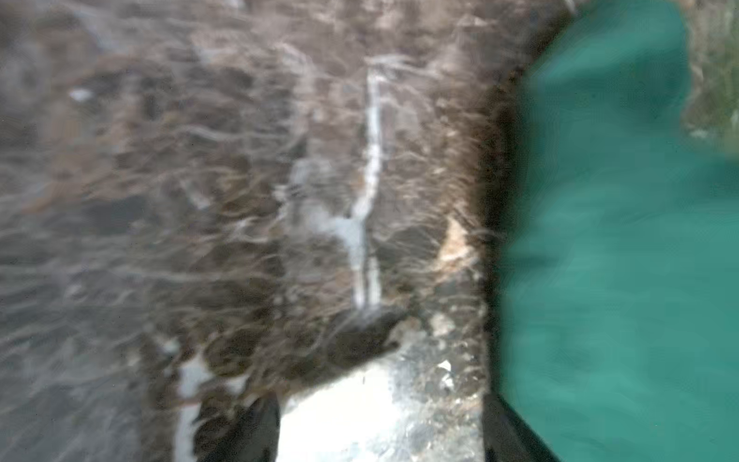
[request] In terms of distance from the camera, does point (329, 15) exceed point (464, 295)? (Y/N)
[reply] N
[request] Depth-wise, which is further back, point (344, 425) or point (190, 133)?
[reply] point (344, 425)
[request] What distance is point (168, 400) from the camera at? A rough figure will do.
[reply] 0.09 m
